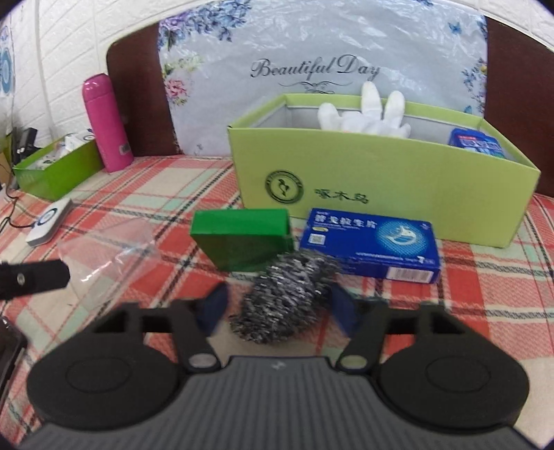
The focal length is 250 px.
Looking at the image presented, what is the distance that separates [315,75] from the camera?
0.959 feet

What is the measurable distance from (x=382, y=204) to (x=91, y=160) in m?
0.514

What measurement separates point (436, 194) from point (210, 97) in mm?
332

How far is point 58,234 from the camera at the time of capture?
0.255 metres

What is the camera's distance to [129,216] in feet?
0.892

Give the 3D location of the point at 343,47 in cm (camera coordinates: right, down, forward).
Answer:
(8.2, -22.0, 26.0)

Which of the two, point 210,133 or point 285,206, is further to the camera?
point 210,133

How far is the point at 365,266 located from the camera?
0.571 feet

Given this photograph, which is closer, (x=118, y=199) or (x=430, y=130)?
(x=430, y=130)

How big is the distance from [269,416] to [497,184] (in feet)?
0.719

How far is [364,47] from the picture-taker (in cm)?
25.1

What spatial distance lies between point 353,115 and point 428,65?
139mm

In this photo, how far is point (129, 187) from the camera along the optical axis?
33.7 centimetres

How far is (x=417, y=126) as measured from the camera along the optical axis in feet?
0.911

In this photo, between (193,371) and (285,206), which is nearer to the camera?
(193,371)

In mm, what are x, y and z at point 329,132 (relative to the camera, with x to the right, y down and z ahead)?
(38, -67, 179)

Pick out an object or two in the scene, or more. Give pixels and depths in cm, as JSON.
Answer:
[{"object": "blue box", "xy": [371, 244], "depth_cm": 18.1}, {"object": "lime box", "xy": [381, 180], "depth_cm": 18.9}, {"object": "steel wool scourer", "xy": [287, 294], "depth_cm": 13.6}, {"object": "green box", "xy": [242, 239], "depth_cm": 15.3}]

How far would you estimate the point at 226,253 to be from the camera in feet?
0.557
